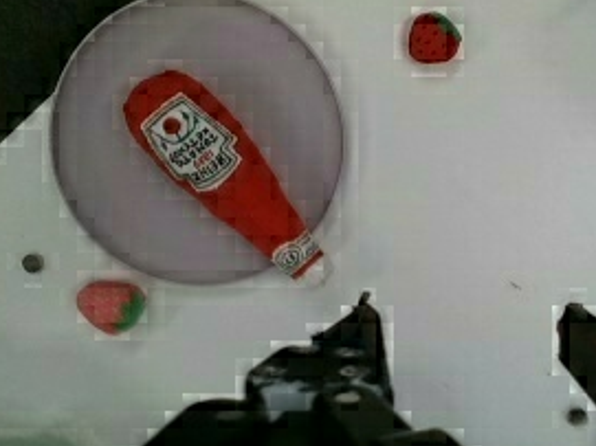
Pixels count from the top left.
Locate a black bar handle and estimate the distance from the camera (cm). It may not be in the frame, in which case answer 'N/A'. N/A
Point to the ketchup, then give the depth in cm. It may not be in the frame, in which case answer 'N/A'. (221,176), 51.4 cm
